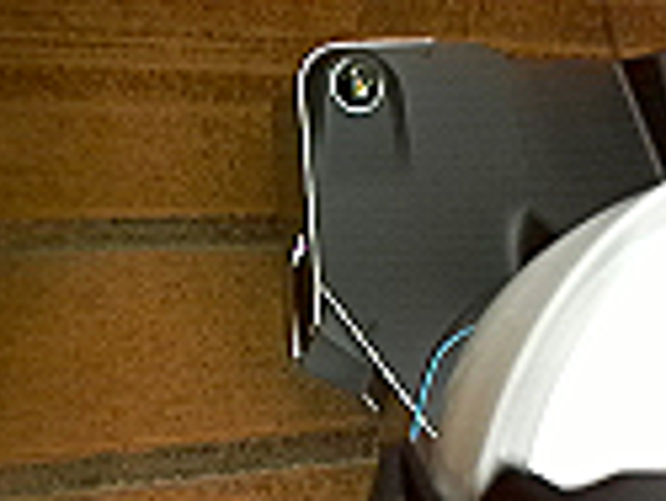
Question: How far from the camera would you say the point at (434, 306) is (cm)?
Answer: The point at (434, 306) sits about 43.4 cm away.

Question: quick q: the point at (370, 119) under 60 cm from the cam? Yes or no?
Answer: yes

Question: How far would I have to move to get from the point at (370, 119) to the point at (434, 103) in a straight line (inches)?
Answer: Approximately 2.7 in.

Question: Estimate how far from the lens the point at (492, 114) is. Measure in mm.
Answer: Approximately 490 mm.

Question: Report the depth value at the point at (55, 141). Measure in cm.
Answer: Depth: 70.8 cm.

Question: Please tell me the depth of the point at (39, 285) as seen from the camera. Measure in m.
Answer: Maybe 0.682 m.

